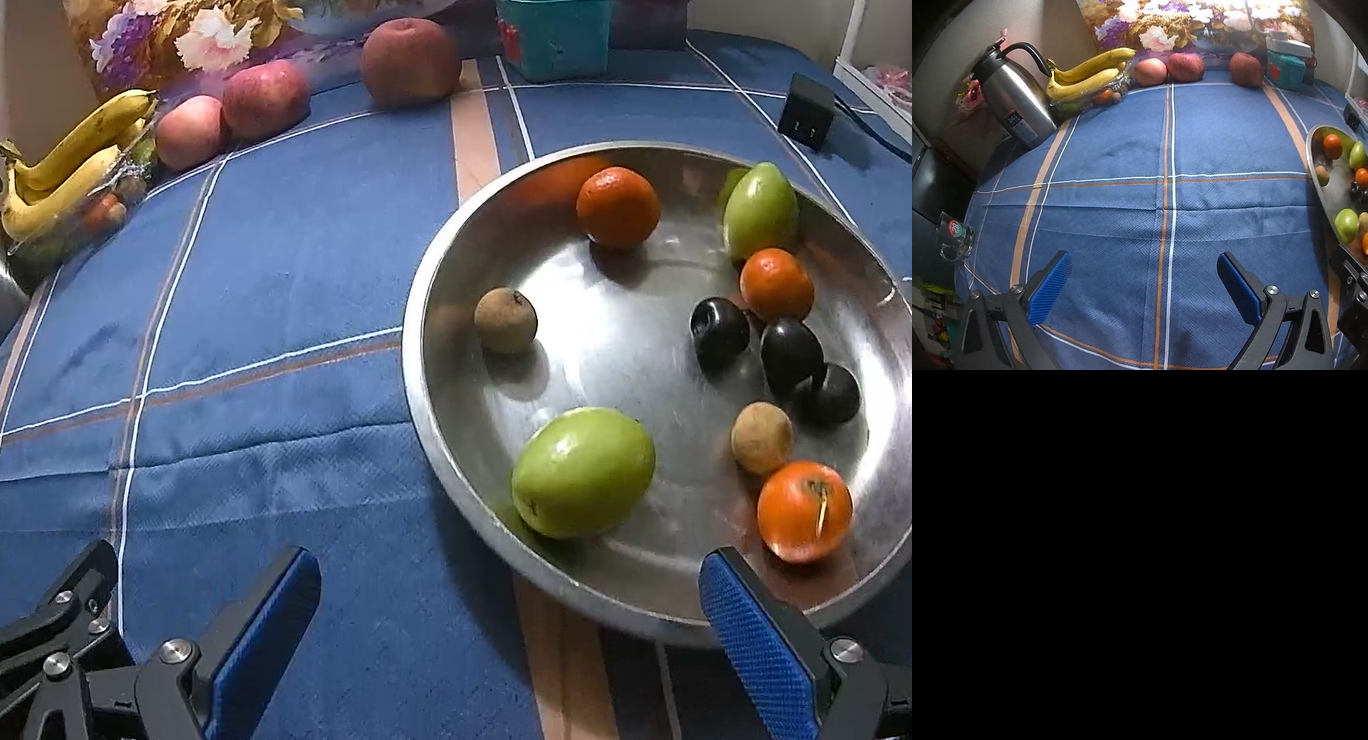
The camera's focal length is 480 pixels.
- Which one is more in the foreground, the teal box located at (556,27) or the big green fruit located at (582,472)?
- the big green fruit
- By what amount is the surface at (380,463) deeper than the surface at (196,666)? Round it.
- approx. 12 cm
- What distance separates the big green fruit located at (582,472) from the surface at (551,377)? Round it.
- approx. 7 cm
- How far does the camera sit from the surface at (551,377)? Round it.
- approx. 19 cm
